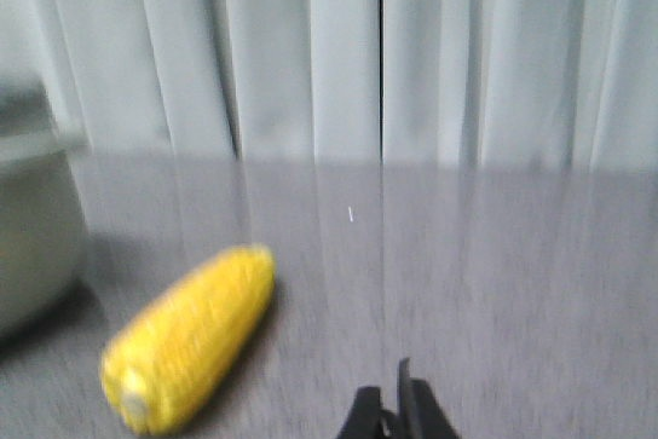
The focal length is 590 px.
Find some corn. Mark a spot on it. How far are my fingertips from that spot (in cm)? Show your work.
Where the fingertips would meet: at (398, 430), depth ≈ 11.7 cm
Corn: at (165, 364), depth ≈ 29.2 cm
Forward = object depth − fingertip depth = 29.2 − 11.7 = 17.5 cm
Right of the fingertips ≈ -11.0 cm
Down from the fingertips ≈ 1.6 cm
Straight-line distance = √(forward² + right² + down²) = √(17.5² + (-11.0)² + 1.6²) = 20.7 cm
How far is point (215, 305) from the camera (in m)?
0.34
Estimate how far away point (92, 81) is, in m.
0.79
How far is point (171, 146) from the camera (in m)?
0.82
